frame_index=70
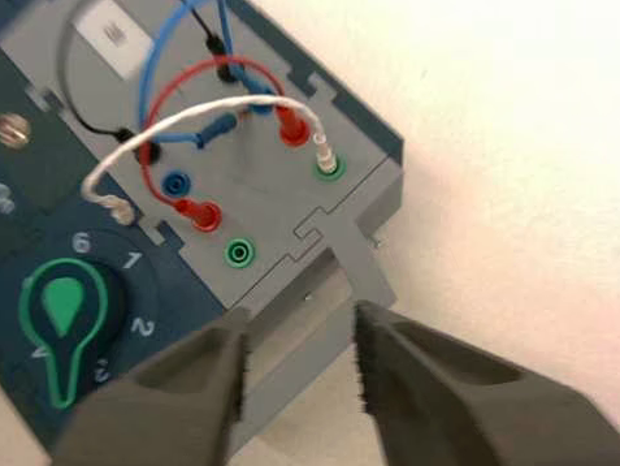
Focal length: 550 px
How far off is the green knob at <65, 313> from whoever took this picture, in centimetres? 23.6 centimetres
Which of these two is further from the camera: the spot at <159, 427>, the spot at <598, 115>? the spot at <598, 115>
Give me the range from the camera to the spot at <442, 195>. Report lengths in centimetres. 32.8 centimetres
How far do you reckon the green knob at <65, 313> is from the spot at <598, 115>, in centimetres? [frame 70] 30.1 centimetres
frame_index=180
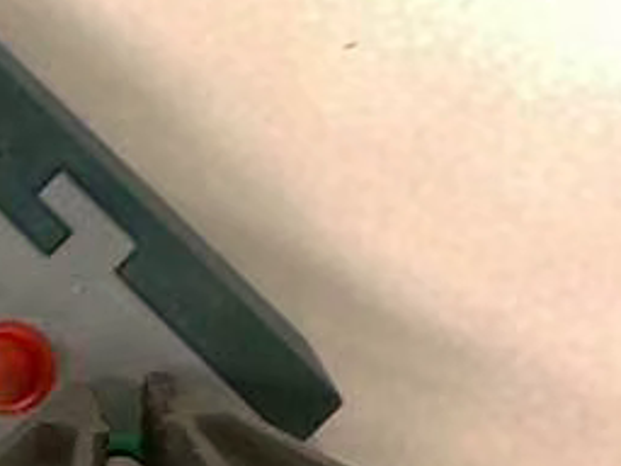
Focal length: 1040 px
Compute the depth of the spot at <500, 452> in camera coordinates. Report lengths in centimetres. 24.6 centimetres
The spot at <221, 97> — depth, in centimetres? 24.0 centimetres
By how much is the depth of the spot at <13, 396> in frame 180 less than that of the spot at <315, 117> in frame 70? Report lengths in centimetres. 8.8 centimetres
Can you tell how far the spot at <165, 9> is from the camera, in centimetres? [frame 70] 27.9 centimetres
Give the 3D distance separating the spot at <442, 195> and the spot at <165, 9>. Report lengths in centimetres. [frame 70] 18.4 centimetres
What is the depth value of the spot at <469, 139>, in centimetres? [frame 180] 24.4 centimetres
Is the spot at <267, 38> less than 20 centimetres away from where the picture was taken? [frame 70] nope
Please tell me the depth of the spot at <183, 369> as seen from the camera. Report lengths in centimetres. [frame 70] 9.4 centimetres
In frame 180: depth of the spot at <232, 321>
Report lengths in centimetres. 15.6 centimetres
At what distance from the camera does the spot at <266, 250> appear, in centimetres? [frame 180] 24.2 centimetres
